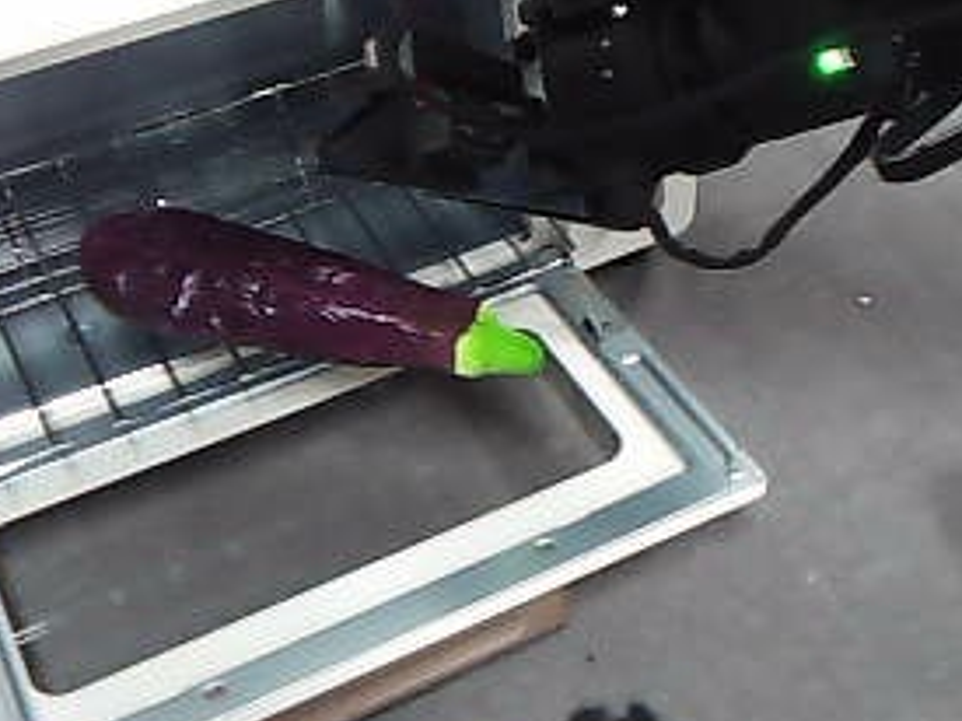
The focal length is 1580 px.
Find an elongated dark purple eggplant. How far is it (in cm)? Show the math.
Position in the image: (176, 271)
Endpoints: (80, 251), (540, 343)
Size in the image = √((540 − 80)² + (343 − 251)²) = 469 px
True size ≈ 17.2 cm
Distance from the camera = focal length × true size ÷ size in the image = 1580 × 17.2 ÷ 469 = 57.9 cm
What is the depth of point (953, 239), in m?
0.731
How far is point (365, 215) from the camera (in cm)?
69.2
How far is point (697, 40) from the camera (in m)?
0.477
